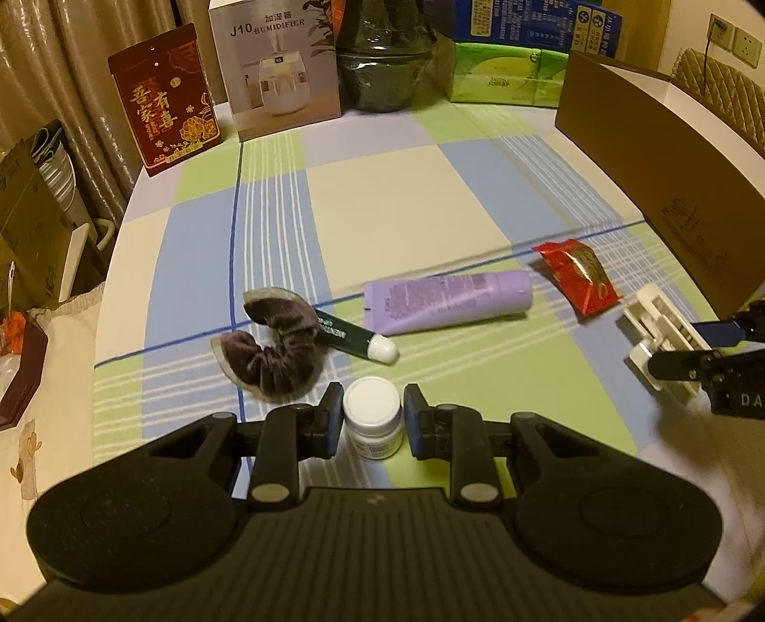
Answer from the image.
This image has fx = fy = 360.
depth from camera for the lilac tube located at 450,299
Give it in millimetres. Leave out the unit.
219
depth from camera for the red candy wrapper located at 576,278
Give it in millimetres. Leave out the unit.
225
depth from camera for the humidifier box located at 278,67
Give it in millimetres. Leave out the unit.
324
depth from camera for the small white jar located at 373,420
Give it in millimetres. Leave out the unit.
128
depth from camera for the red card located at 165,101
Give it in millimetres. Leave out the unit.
297
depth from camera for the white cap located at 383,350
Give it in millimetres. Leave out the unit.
206
